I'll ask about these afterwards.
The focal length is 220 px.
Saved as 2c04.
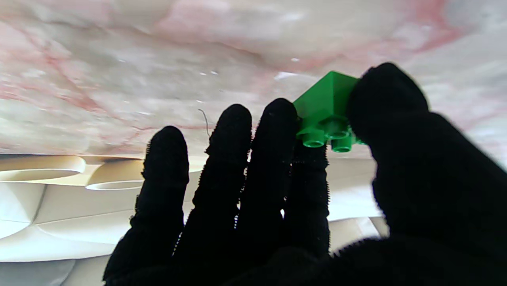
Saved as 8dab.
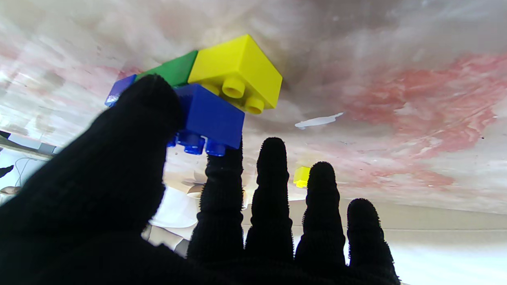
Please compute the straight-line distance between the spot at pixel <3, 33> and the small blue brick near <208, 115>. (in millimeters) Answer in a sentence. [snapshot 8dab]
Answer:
The Euclidean distance from the spot at pixel <3, 33> to the small blue brick near <208, 115> measures 142 millimetres.
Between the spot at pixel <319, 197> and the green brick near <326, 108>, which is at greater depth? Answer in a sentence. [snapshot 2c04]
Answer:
Of the pair the spot at pixel <319, 197> and the green brick near <326, 108>, the one farther out is the spot at pixel <319, 197>.
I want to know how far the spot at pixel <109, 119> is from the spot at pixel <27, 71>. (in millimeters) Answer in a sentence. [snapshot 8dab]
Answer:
The straight-line distance between the spot at pixel <109, 119> and the spot at pixel <27, 71> is 188 millimetres.
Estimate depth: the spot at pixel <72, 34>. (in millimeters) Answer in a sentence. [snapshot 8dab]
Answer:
In camera coordinates, the spot at pixel <72, 34> has a depth of 122 millimetres.
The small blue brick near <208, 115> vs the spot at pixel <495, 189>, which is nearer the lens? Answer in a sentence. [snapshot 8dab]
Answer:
Of the small blue brick near <208, 115> and the spot at pixel <495, 189>, the lower depth value goes to the small blue brick near <208, 115>.
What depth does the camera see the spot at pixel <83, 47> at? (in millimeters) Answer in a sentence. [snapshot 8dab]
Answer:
From where the picture was taken, the spot at pixel <83, 47> is about 132 millimetres away.
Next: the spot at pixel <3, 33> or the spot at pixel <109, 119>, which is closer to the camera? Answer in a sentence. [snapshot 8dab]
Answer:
Between the spot at pixel <3, 33> and the spot at pixel <109, 119>, the one more in the foreground is the spot at pixel <109, 119>.
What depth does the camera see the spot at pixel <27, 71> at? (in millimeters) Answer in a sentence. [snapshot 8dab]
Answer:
From the lens, the spot at pixel <27, 71> is about 180 millimetres away.
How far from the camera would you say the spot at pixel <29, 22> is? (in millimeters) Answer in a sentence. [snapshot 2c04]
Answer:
Relative to the camera, the spot at pixel <29, 22> sits at a depth of 126 millimetres.
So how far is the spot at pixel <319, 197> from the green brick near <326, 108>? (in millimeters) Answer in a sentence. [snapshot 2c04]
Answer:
Taking depth into account, the spot at pixel <319, 197> and the green brick near <326, 108> are 48 millimetres apart.
